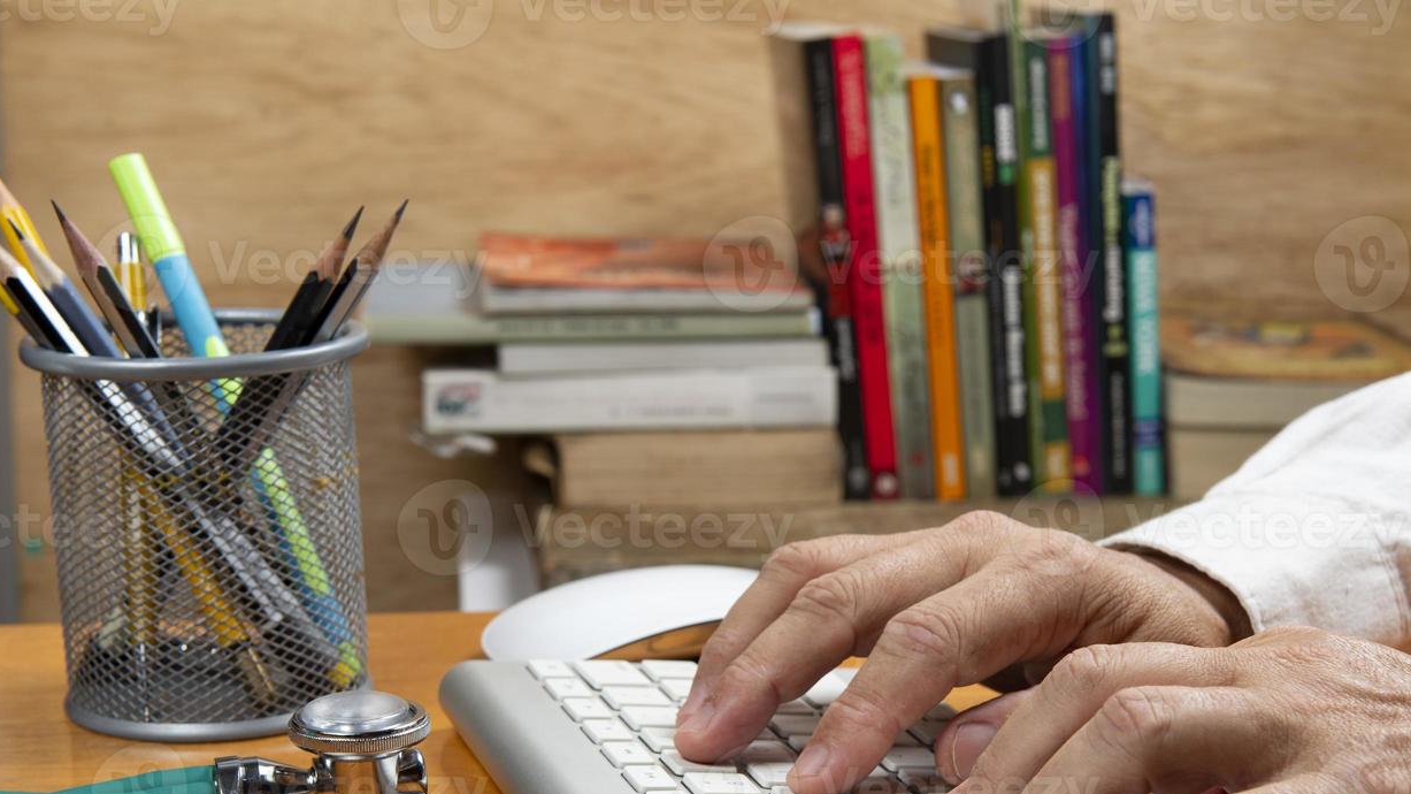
Prompt: What distance is the green book at (x=898, y=259) from the camera at?
Response: About 110.0 cm

Prompt: From the camera, how far is the orange book at (x=937, y=284)?
Response: About 110.7 cm

Prompt: Compute the norm of the vector from the green book at (x=898, y=259) to the red book at (x=864, y=266).
Response: About 1.5 cm

Prompt: Distance of the mesh pencil cup from the lens?
Response: About 70.0 cm

Prompt: How far is the purple book at (x=1074, y=262) from me, looking through this camera?
Response: About 110.9 cm

Prompt: Report the depth value at the red book at (x=864, y=266).
Response: About 109.9 cm

Prompt: Which object has the greater depth, the point at (x=1401, y=161) or the point at (x=314, y=666)?
Response: The point at (x=1401, y=161)

